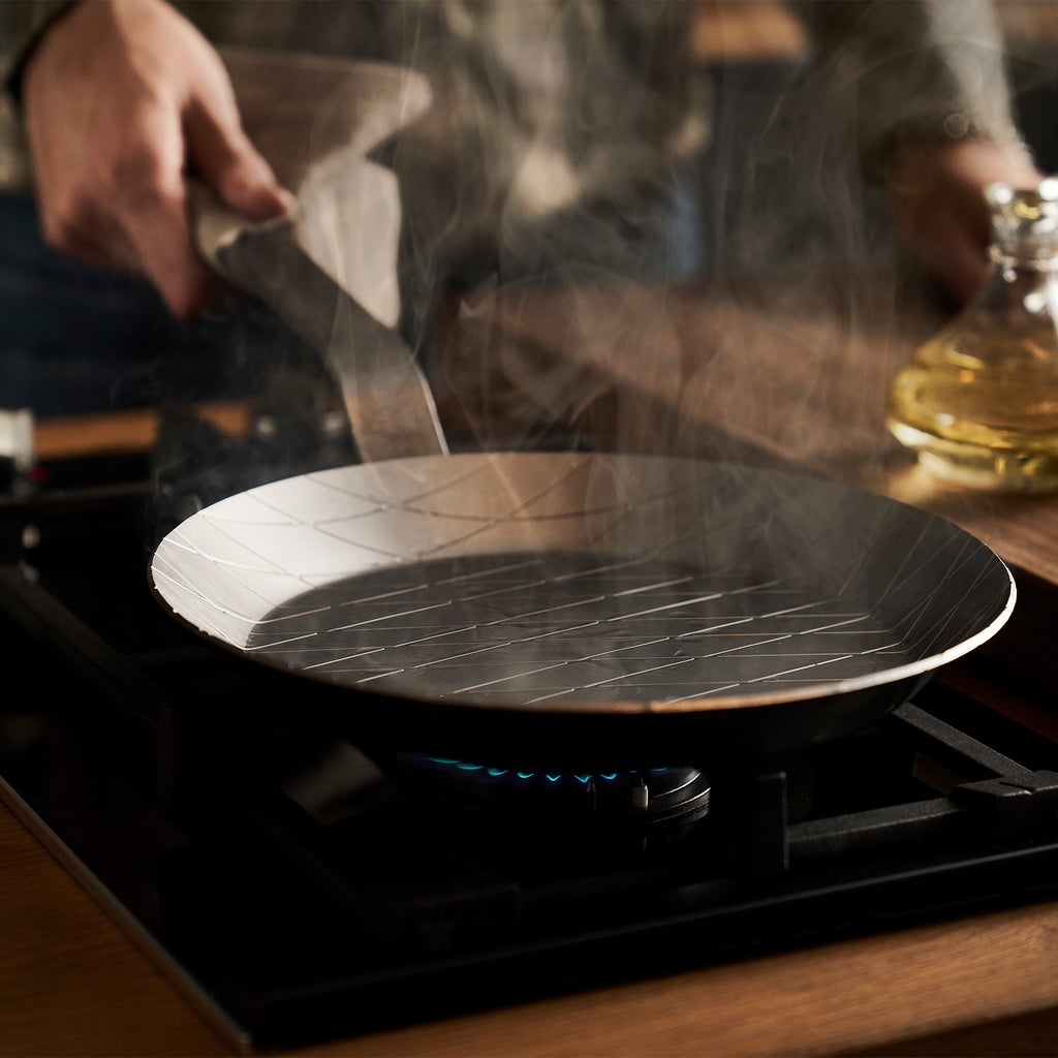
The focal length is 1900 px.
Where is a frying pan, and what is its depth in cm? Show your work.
Location: (557, 574)
Endpoints: (201, 511), (957, 657)
Apparent span = sqrt((957 - 201)^2 + (657 - 511)^2) = 770 px
Actual span: about 25.6 cm
Depth = focal length * actual span / apparent span = 1900 * 25.6 / 770 = 63.2 cm
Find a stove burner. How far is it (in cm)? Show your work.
Location: (560, 791)
Endpoints: (395, 776), (706, 801)
Apparent span = sqrt((706 - 395)^2 + (801 - 776)^2) = 312 px
Actual span: about 9.3 cm
Depth = focal length * actual span / apparent span = 1900 * 9.3 / 312 = 56.6 cm
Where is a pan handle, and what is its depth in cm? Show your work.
Location: (327, 329)
Endpoints: (193, 185), (441, 454)
Apparent span = sqrt((441 - 193)^2 + (454 - 185)^2) = 366 px
Actual span: about 13.8 cm
Depth = focal length * actual span / apparent span = 1900 * 13.8 / 366 = 71.6 cm
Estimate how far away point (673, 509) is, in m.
0.693
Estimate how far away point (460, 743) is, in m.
0.512
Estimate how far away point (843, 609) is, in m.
0.636
